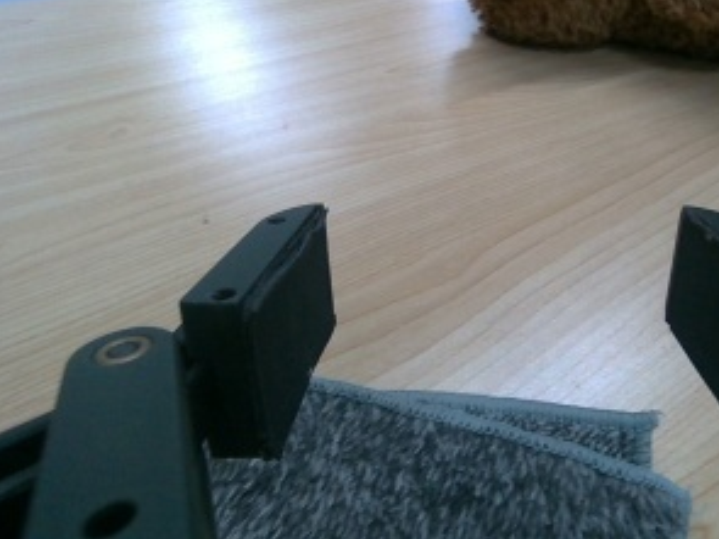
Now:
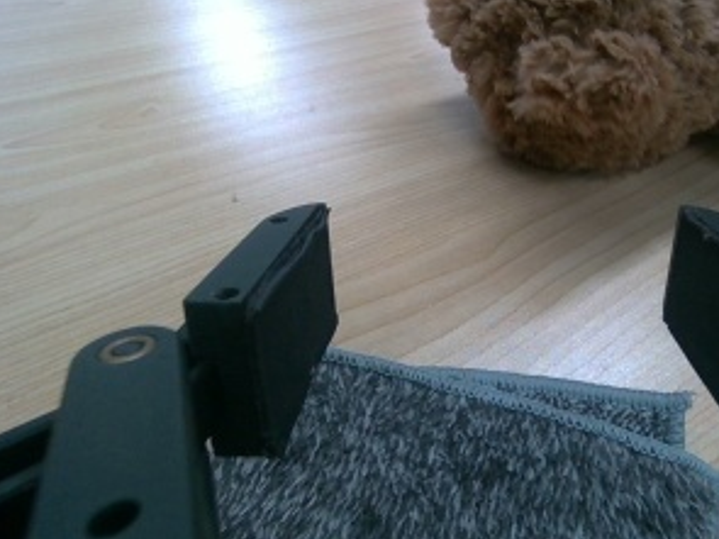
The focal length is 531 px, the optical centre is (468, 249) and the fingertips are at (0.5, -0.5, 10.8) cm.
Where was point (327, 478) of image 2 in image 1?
[293, 509]
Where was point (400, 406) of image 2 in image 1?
[369, 431]
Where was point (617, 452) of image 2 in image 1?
[584, 474]
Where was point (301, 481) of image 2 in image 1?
[266, 513]
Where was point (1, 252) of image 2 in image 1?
out of view
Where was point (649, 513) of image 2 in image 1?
[616, 535]
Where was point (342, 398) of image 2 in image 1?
[310, 426]
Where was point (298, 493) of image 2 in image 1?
[263, 526]
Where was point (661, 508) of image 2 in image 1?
[628, 530]
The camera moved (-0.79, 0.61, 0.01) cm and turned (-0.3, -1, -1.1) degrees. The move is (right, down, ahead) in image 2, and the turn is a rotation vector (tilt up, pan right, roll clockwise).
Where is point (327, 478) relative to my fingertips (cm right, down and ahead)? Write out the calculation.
Same point in image 1: (293, 509)
Lens distortion: small
Corrected for the turn = (293, 509) rotated by (0.3, 1, 1.1) degrees = (299, 501)
Shift in x = 299 − 327 = -28 px
Pixels from centre = 299 − 468 = -169 px
Depth = (focal length × move right − pixels from centre × move ahead) ÷ shift = (531 × (-0.79) − (-169) × 0.01) ÷ (-28) = (-419.49 − (-1.69)) ÷ (-28) = -417.8 ÷ (-28) = 14.9 cm
Right of the camera = (x − centre x) × depth ÷ focal length = (327 − 468) × 14.9 ÷ 531 = -4.0 cm
Down from the camera = (y − centre y) × depth ÷ focal length = (478 − 249) × 14.9 ÷ 531 = 6.4 cm
Offset = (right, down, depth) − fingertips = (-4.0, 6.4, 14.9) − (0.5, -0.5, 10.8) = (-4.5, 6.9, 4.1) cm
Between the fingers? no
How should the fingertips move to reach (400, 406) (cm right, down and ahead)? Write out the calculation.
Same point in image 1: (369, 431)
Lens distortion: small
Corrected for the turn = (369, 431) rotated by (0.3, 1, 1.1) degrees = (375, 425)
Shift in x = 375 − 400 = -25 px
Pixels from centre = 375 − 468 = -93 px
Depth = (focal length × move right − pixels from centre × move ahead) ÷ shift = (531 × (-0.79) − (-93) × 0.01) ÷ (-25) = (-419.49 − (-0.93)) ÷ (-25) = -418.56 ÷ (-25) = 16.7 cm
Right of the camera = (x − centre x) × depth ÷ focal length = (400 − 468) × 16.7 ÷ 531 = -2.1 cm
Down from the camera = (y − centre y) × depth ÷ focal length = (406 − 249) × 16.7 ÷ 531 = 4.9 cm
Offset = (right, down, depth) − fingertips = (-2.1, 4.9, 16.7) − (0.5, -0.5, 10.8) = (-2.6, 5.4, 5.9) cm
Between the fingers? no
